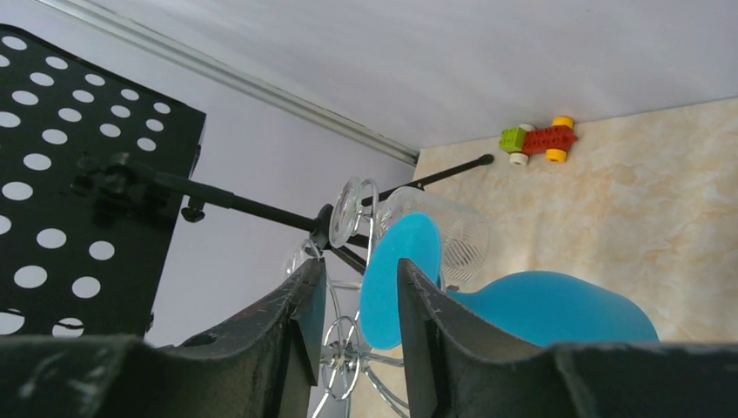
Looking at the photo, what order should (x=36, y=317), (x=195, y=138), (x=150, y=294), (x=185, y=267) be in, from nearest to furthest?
(x=36, y=317), (x=150, y=294), (x=195, y=138), (x=185, y=267)

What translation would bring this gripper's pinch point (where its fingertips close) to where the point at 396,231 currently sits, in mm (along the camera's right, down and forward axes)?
(20, -9, 71)

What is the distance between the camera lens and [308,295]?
0.100 metres

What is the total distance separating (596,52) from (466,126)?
293 millimetres

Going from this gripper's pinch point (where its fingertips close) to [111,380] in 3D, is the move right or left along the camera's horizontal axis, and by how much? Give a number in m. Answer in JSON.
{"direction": "left", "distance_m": 0.018}

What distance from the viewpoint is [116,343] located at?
0.110 feet

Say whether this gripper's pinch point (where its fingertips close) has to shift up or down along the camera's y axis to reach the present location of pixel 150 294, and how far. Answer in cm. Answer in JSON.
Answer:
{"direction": "down", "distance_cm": 6.9}

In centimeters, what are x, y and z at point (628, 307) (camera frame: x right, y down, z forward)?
(16.3, 6.0, 23.3)

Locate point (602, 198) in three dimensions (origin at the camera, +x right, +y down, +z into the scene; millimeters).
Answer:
(293, -16, 469)

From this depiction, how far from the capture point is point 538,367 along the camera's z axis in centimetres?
3.5

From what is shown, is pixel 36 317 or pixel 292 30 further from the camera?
pixel 292 30

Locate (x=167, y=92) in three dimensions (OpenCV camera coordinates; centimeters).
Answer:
(-36.3, -21.4, 67.2)

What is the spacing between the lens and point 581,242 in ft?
1.561

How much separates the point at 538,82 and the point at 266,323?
49.6 centimetres

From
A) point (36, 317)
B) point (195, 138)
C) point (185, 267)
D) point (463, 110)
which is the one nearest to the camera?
point (36, 317)

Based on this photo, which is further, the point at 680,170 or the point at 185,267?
the point at 185,267

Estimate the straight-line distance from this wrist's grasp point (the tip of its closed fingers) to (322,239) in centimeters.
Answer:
35.5

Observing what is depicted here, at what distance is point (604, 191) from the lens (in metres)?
0.471

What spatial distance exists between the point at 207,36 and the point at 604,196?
24.97 inches

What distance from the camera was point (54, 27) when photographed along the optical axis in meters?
0.589

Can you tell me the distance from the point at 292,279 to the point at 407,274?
0.036 meters

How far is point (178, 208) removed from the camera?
1.562 ft

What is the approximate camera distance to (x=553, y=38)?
0.389m

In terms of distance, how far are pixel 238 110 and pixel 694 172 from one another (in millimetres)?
705

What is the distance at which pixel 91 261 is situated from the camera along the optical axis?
383 mm

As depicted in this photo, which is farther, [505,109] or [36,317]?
[505,109]

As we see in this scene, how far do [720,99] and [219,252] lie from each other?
769mm
